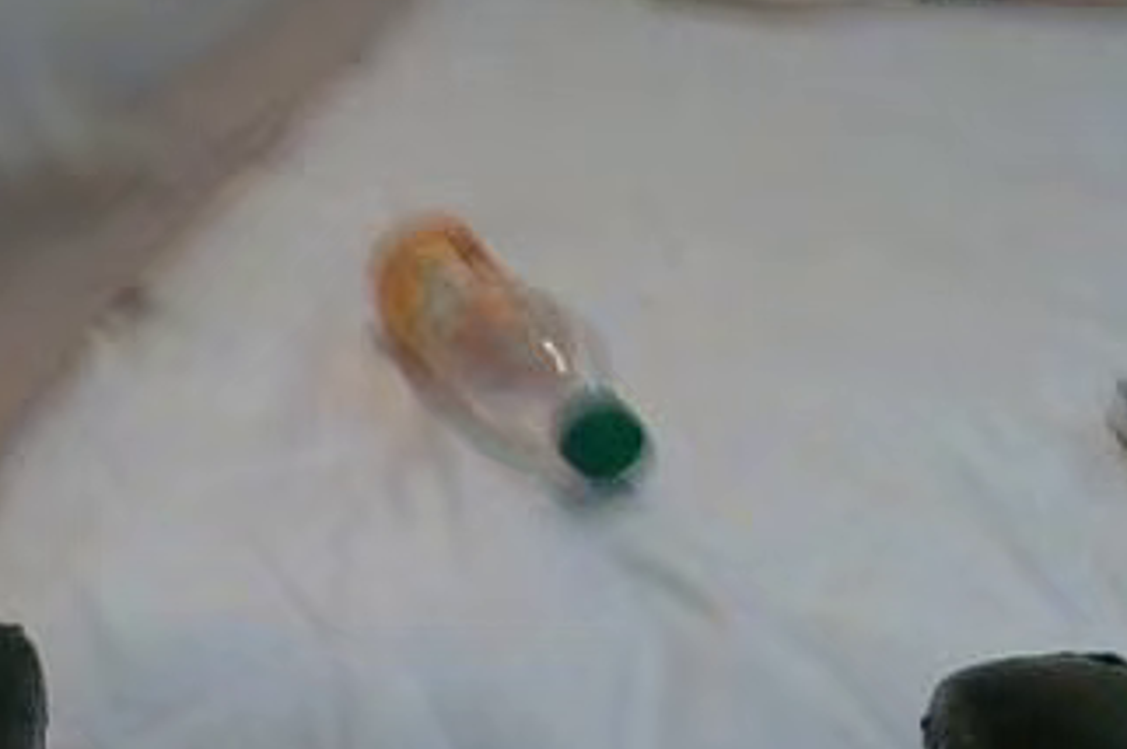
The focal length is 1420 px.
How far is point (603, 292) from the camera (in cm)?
71.7
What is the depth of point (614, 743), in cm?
45.8
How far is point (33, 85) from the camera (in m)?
0.678
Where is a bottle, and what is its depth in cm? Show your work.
Position in the image: (495, 355)
Opposite edges: (457, 417), (556, 304)
Apparent size = √((556 − 457)² + (417 − 304)²) = 150 px
True size ≈ 6.0 cm
Distance = focal length × true size ÷ apparent size = 1420 × 6.0 ÷ 150 = 56.8 cm
